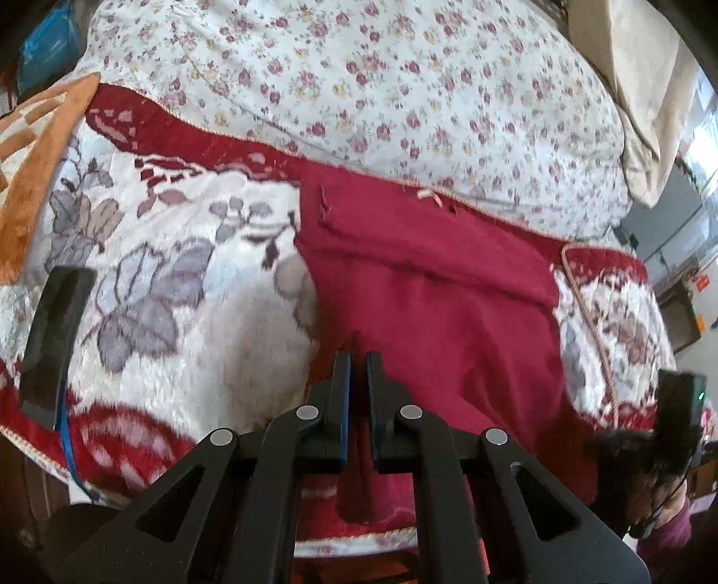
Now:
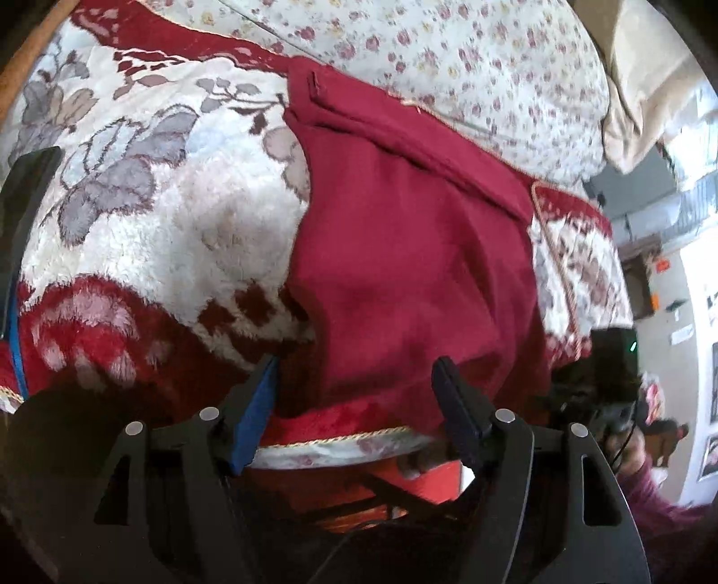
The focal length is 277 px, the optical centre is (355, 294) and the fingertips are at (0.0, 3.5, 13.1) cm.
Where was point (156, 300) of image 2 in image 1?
[187, 432]
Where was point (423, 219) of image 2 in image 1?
[436, 339]
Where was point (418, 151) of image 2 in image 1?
[431, 264]
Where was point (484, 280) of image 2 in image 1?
[504, 387]
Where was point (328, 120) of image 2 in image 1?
[337, 246]
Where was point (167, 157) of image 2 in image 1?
[186, 300]
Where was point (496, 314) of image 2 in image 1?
[516, 419]
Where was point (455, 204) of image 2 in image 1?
[473, 311]
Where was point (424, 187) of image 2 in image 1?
[439, 300]
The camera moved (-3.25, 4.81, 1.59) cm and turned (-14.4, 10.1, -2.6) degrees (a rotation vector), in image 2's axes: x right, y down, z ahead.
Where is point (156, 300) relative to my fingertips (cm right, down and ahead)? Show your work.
In image 1: (187, 432)
Lens distortion: too large to triangulate
Estimated depth: about 12.4 cm
Right of the camera: about -11.0 cm
Down from the camera: about 0.3 cm
From the fingertips = (right, down, depth) - fingertips = (-11.0, 0.3, 12.4) - (0.0, 3.5, 13.1) = (-11.0, -3.2, -0.7) cm
Between the fingers? no
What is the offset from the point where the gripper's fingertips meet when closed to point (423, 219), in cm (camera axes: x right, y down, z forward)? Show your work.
In image 1: (436, 339)
Lens distortion: too large to triangulate
Estimated depth: about 23.9 cm
Right of the camera: about 6.1 cm
Down from the camera: about -6.7 cm
From the fingertips = (right, down, depth) - fingertips = (6.1, -6.7, 23.9) - (0.0, 3.5, 13.1) = (6.1, -10.2, 10.8) cm
Between the fingers? no
